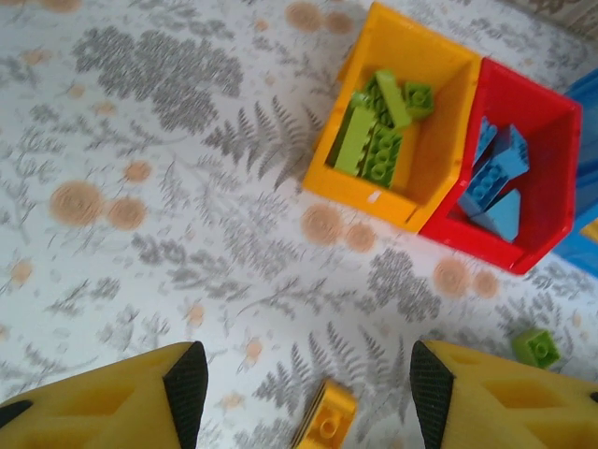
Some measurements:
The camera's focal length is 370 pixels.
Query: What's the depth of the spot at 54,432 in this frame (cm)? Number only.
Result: 5.7
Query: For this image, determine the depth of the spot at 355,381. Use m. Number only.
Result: 0.328
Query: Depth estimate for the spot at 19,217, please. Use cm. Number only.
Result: 29.3
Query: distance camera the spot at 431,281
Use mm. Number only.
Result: 369
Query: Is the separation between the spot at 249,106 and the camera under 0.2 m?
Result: no
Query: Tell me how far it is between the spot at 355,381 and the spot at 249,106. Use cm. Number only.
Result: 28.2
